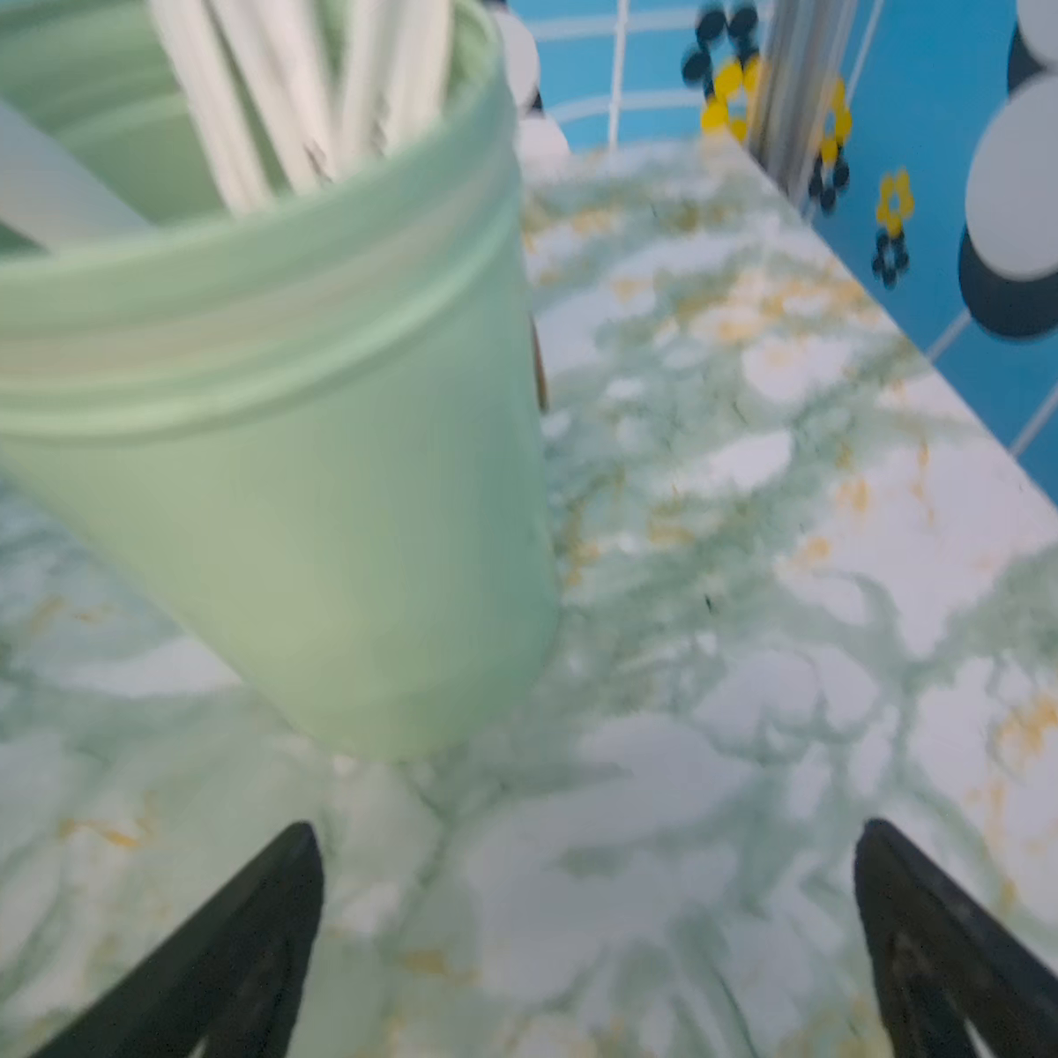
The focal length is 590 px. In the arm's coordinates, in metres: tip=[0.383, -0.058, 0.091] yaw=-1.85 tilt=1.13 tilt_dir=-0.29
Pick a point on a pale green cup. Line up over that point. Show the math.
Pale green cup: pixel (254, 394)
Going straight down, the gripper lands at: (571, 918)
Error right in the image ≈ -0.044 m
Error up in the image ≈ 0.041 m
Image right, in the arm's axes = (cos(yaw), sin(yaw)) = (cos(-1.85), sin(-1.85)) = (-0.276, -0.961)
Image up, in the arm's axes = (-sin(yaw), cos(yaw)) = (0.961, -0.276)
Move = error right × image right + error up × image up = -0.044 × (-0.276, -0.961) + 0.041 × (0.961, -0.276) = (0.052, 0.031) m
New position = tip + move = (0.383, -0.058) + (0.052, 0.031) = (0.435, -0.027) m
Distance to move = √(0.052² + 0.031²) = 0.061 m
Lined up already (within 0.02 m)? 0.061 ≥ 0.02, so no
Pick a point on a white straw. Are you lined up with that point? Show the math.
White straw: pixel (225, 122)
Going straight down, the gripper lands at: (571, 918)
Error right in the image ≈ -0.070 m
Error up in the image ≈ 0.109 m
Image right, in the arm's axes = (cos(yaw), sin(yaw)) = (cos(-1.85), sin(-1.85)) = (-0.276, -0.961)
Image up, in the arm's axes = (-sin(yaw), cos(yaw)) = (0.961, -0.276)
Move = error right × image right + error up × image up = -0.070 × (-0.276, -0.961) + 0.109 × (0.961, -0.276) = (0.124, 0.037) m
New position = tip + move = (0.383, -0.058) + (0.124, 0.037) = (0.507, -0.021) m
Distance to move = √(0.124² + 0.037²) = 0.129 m
Lined up (within 0.02 m)? 0.129 ≥ 0.02, so no
